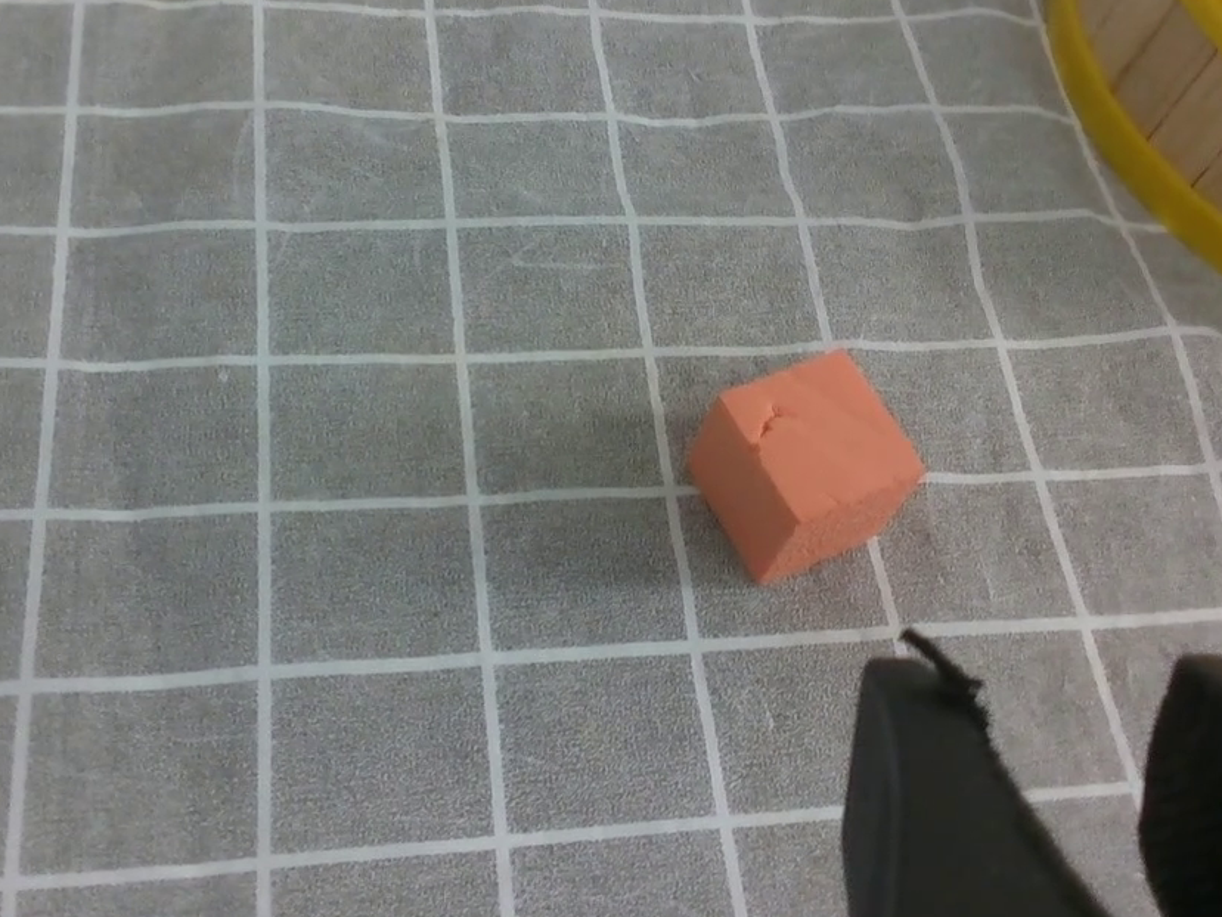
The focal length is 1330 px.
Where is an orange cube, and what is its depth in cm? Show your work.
Location: (805, 459)
Endpoints: (716, 516), (886, 410)
Size in the image = √((886 - 716)² + (516 - 410)²) = 200 px
Actual size ≈ 4.6 cm
Depth = focal length × actual size / size in the image = 1330 × 4.6 / 200 = 30.6 cm
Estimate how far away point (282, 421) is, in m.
0.32
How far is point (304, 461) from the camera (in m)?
0.31
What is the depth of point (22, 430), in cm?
30.7
